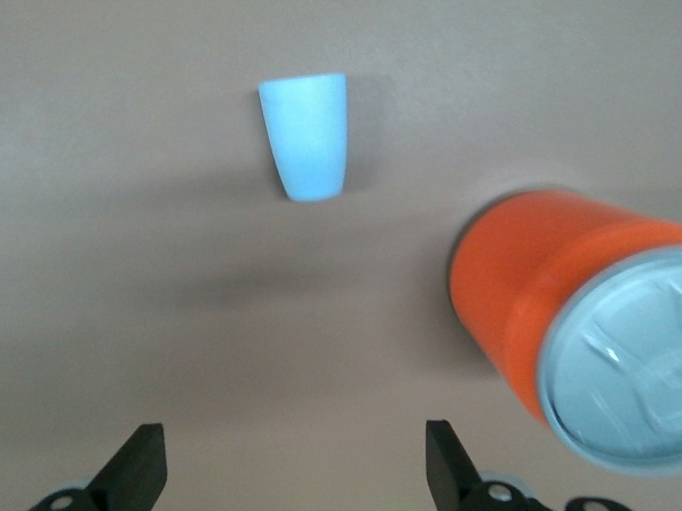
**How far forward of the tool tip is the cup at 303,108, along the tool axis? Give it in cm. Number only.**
22.3

